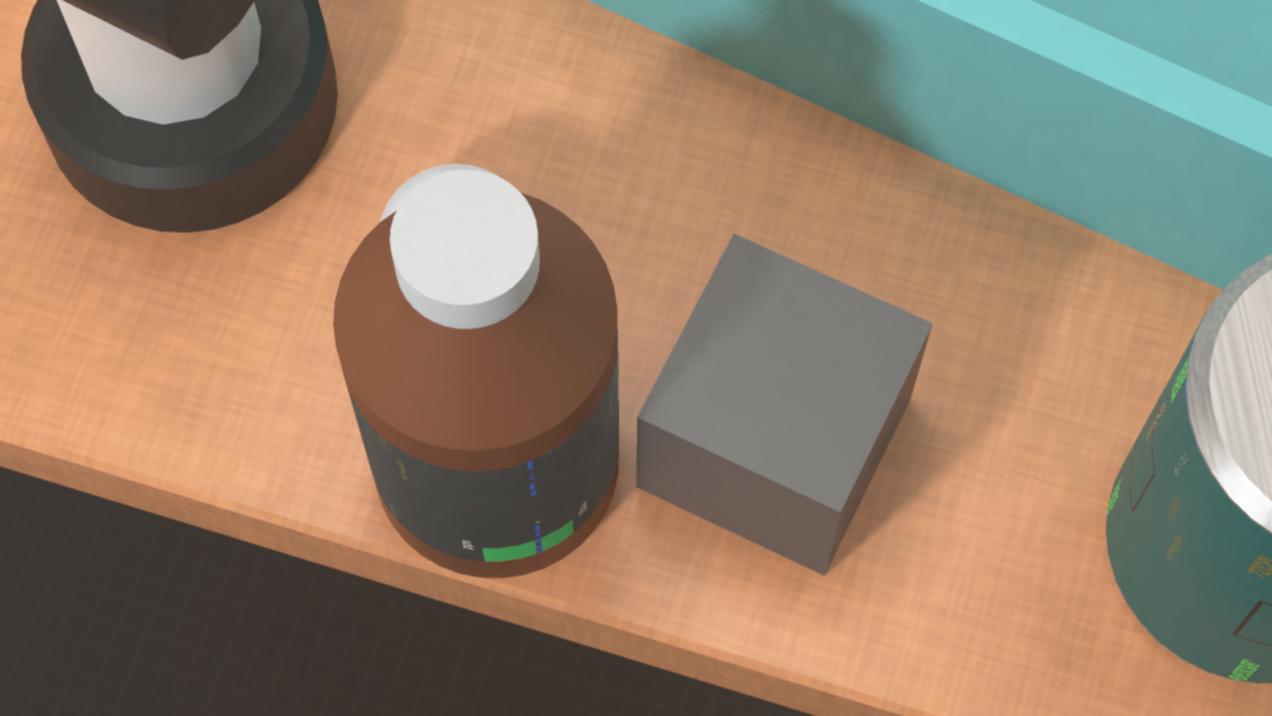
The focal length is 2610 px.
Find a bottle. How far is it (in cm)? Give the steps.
Position in the image: (483, 374)
Opposite edges: (344, 376), (617, 371)
Span in the image = √((617 − 344)² + (376 − 371)²) = 273 px
Real span ≈ 6.0 cm
Depth = focal length × real span ÷ span in the image = 2610 × 6.0 ÷ 273 = 57.4 cm
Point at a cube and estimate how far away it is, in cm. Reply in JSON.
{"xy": [778, 403], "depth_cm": 61.2}
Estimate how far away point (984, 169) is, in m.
0.685
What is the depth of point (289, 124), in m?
0.660
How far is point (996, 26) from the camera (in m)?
0.623
